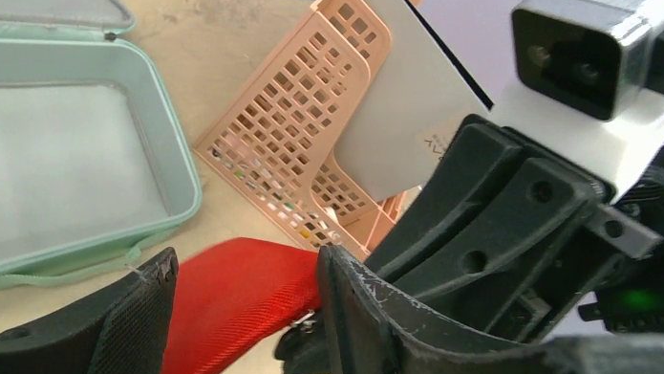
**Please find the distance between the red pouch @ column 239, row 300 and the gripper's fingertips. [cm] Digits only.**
1.9

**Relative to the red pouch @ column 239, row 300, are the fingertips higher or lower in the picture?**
higher

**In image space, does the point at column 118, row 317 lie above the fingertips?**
no

